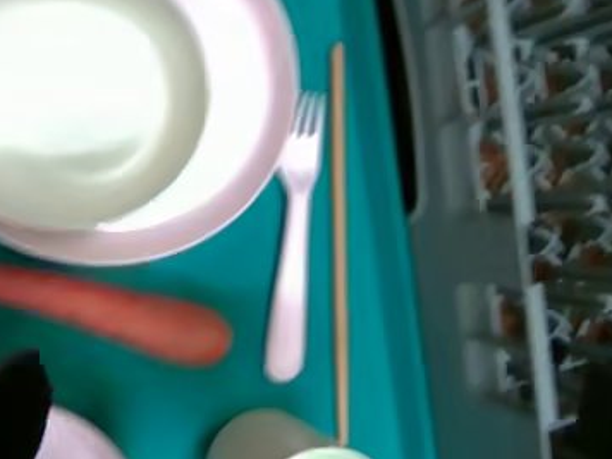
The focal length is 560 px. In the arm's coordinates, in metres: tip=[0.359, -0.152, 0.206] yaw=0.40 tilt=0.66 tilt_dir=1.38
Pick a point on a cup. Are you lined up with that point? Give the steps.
Cup: at (270, 452)
Where the gripper would land if lowered vertically: (150, 271)
Gap right in the image ~ 0.043 m
Gap up in the image ~ -0.073 m
Image right, in the arm's axes = (cos(yaw), sin(yaw)) = (cos(0.40), sin(0.40)) = (0.921, 0.389)
Image up, in the arm's axes = (-sin(yaw), cos(yaw)) = (-0.389, 0.921)
Move = gap right * image right + gap up * image up = 0.043 * (0.921, 0.389) + (-0.073) * (-0.389, 0.921) = (0.068, -0.051) m
New position = tip + move = (0.359, -0.152) + (0.068, -0.051) = (0.427, -0.203) m
Length of the move = sqrt(0.068**2 + (-0.051)**2) = 0.085 m
Lined up (within 0.02 m)? 0.085 >= 0.02, so no
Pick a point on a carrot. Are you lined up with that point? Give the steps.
Carrot: at (171, 327)
Where the gripper would land if lowered vertically: (150, 271)
Gap right in the image ~ 0.007 m
Gap up in the image ~ -0.025 m
Image right, in the arm's axes = (cos(yaw), sin(yaw)) = (cos(0.40), sin(0.40)) = (0.921, 0.389)
Image up, in the arm's axes = (-sin(yaw), cos(yaw)) = (-0.389, 0.921)
Move = gap right * image right + gap up * image up = 0.007 * (0.921, 0.389) + (-0.025) * (-0.389, 0.921) = (0.016, -0.020) m
New position = tip + move = (0.359, -0.152) + (0.016, -0.020) = (0.375, -0.172) m
Length of the move = sqrt(0.016**2 + (-0.020)**2) = 0.026 m
Lined up (within 0.02 m)? 0.026 >= 0.02, so no
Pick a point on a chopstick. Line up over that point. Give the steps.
Chopstick: at (339, 48)
Where the gripper would land if lowered vertically: (150, 271)
Gap right in the image ~ 0.102 m
Gap up in the image ~ 0.128 m
Image right, in the arm's axes = (cos(yaw), sin(yaw)) = (cos(0.40), sin(0.40)) = (0.921, 0.389)
Image up, in the arm's axes = (-sin(yaw), cos(yaw)) = (-0.389, 0.921)
Move = gap right * image right + gap up * image up = 0.102 * (0.921, 0.389) + 0.128 * (-0.389, 0.921) = (0.044, 0.158) m
New position = tip + move = (0.359, -0.152) + (0.044, 0.158) = (0.403, 0.006) m
Length of the move = sqrt(0.044**2 + 0.158**2) = 0.164 m
Already lined up (within 0.02 m)? 0.164 >= 0.02, so no
